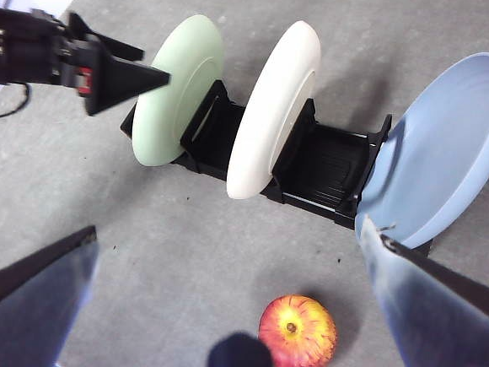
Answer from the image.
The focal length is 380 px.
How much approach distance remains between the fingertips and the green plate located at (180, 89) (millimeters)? 304
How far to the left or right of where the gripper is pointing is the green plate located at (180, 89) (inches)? 2.3 to the left
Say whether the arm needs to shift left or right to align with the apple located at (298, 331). right
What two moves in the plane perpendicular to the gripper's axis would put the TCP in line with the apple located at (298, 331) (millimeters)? 58 to the right; 193 down
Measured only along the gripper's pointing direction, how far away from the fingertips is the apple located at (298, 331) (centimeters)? 15.0
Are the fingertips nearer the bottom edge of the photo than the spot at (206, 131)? yes
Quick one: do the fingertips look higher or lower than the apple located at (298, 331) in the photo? higher
